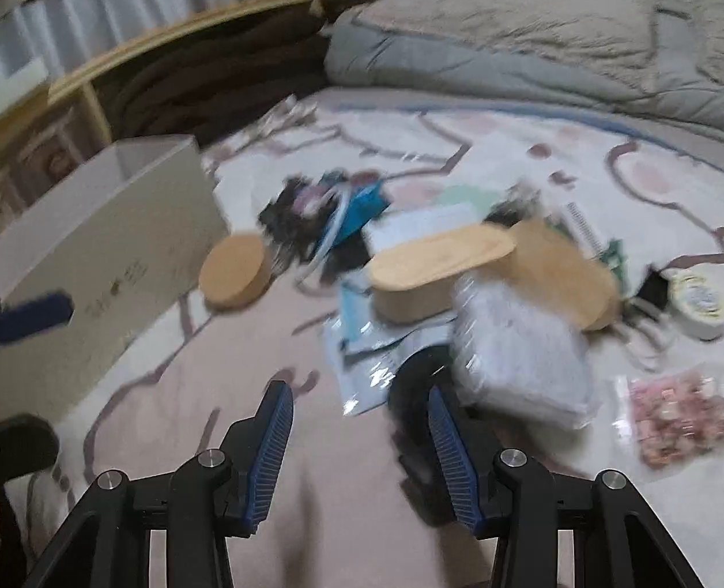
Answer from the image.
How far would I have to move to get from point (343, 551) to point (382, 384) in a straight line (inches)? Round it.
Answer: The vector from point (343, 551) to point (382, 384) has a length of 4 in.
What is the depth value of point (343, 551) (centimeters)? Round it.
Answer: The estimated depth of point (343, 551) from the camera is 12 cm.
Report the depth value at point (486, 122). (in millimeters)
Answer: Looking through the camera, point (486, 122) is about 382 mm away.
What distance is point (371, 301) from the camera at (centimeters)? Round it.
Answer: Point (371, 301) lies at roughly 22 cm from the camera.
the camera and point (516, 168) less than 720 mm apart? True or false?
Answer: true
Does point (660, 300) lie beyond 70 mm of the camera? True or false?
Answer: true
